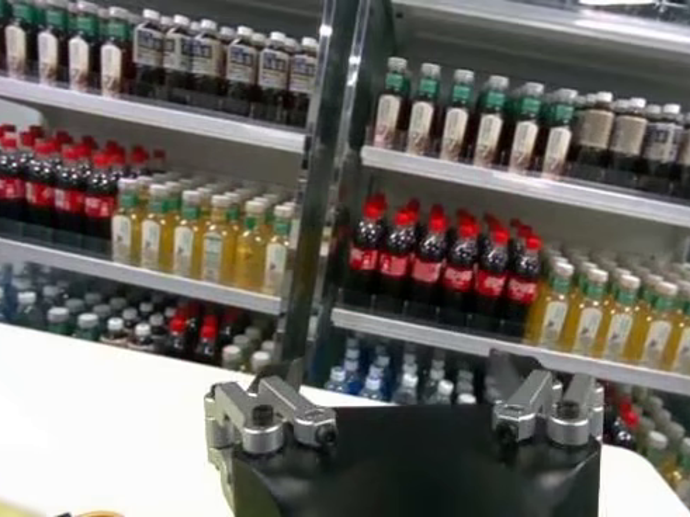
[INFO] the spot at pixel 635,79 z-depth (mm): 1092
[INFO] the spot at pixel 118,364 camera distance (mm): 520
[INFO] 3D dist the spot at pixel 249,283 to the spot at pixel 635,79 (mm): 1060
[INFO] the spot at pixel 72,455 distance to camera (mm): 385
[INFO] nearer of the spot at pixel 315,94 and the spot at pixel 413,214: spot at pixel 315,94
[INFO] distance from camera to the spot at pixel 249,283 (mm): 1073
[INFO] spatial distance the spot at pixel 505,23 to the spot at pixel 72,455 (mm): 999
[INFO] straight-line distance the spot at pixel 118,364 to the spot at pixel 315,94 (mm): 571
